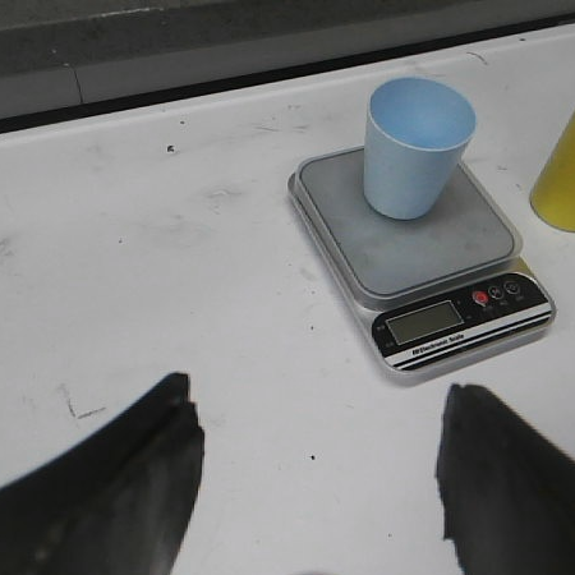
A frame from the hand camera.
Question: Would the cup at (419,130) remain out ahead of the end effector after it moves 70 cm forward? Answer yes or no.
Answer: no

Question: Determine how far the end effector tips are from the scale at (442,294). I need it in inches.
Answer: 14.0 in away.

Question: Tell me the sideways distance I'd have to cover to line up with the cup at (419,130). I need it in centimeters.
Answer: 6.8 cm to the right to line up with the cup at (419,130).

